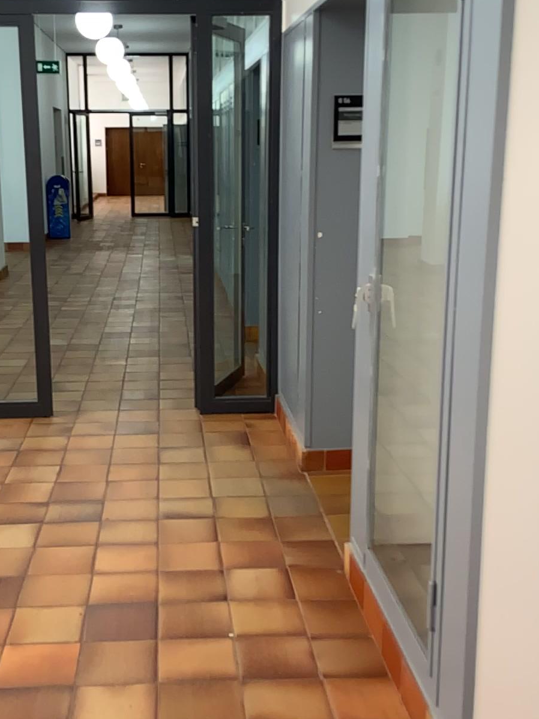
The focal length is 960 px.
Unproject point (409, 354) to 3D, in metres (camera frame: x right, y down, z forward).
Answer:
(0.49, -0.02, 3.43)

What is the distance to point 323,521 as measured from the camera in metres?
4.10

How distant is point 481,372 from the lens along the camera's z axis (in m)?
2.16

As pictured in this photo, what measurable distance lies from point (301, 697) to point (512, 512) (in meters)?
0.97

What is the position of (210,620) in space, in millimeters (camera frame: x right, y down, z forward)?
(-199, 881, 3233)

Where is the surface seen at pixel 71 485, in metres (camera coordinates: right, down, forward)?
(-0.93, 0.59, 4.42)

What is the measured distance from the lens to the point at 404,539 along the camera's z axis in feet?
11.4

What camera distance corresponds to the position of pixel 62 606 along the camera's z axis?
3.28m

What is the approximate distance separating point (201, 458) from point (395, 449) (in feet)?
4.99

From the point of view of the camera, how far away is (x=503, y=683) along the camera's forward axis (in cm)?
234

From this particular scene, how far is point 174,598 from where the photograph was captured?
11.1 ft

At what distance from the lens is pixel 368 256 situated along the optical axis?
3357 millimetres

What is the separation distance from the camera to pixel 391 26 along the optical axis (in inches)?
126

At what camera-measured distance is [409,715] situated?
2.71 meters
